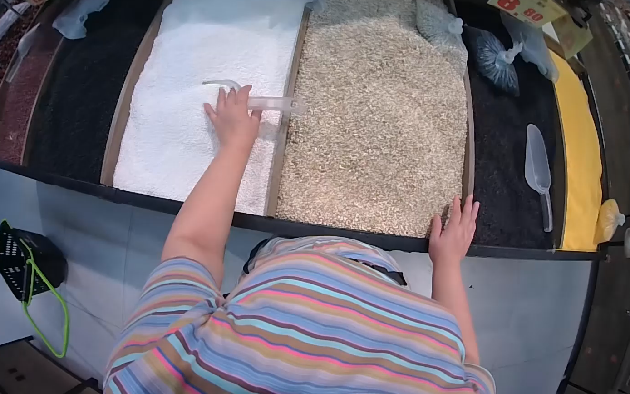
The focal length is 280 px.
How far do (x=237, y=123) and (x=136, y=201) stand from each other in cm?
29.2

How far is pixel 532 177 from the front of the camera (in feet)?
1.769

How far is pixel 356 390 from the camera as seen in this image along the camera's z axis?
0.162 m

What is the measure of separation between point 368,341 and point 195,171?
0.463 meters

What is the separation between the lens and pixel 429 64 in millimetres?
549

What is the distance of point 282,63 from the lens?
0.569 metres

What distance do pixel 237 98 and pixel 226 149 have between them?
0.107 meters

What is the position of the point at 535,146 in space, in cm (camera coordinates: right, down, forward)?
(55.5, -12.1, 52.8)

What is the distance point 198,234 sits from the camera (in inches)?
14.34

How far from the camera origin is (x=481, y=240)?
561 millimetres

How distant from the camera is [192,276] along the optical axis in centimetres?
27.6

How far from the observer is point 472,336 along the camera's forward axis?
1.261 feet

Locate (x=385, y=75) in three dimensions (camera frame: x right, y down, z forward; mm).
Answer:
(154, -259, 546)

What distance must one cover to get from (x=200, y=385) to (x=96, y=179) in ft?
1.918

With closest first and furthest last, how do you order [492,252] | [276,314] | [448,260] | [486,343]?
[276,314] → [448,260] → [492,252] → [486,343]

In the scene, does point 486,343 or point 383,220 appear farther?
point 486,343

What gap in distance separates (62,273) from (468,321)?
2003 mm

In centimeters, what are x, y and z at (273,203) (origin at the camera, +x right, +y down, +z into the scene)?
(-8.0, 1.3, 52.9)

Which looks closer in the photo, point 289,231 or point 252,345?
point 252,345

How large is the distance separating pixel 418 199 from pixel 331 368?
44.8 centimetres

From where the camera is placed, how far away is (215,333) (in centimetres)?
19.1

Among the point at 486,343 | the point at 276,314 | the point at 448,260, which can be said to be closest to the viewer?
the point at 276,314

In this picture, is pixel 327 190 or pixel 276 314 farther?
pixel 327 190
